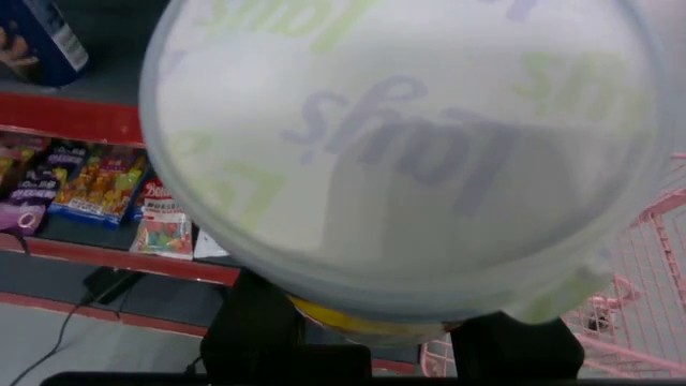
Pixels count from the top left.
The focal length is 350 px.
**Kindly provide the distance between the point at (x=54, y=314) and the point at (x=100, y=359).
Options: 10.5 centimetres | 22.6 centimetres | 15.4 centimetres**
22.6 centimetres

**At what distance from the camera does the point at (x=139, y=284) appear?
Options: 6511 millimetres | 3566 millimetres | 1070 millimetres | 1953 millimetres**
1070 millimetres

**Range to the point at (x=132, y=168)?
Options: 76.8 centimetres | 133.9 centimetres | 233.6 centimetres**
76.8 centimetres

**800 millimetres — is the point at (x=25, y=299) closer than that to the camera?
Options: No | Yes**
No

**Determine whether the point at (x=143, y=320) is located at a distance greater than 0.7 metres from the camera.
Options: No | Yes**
Yes

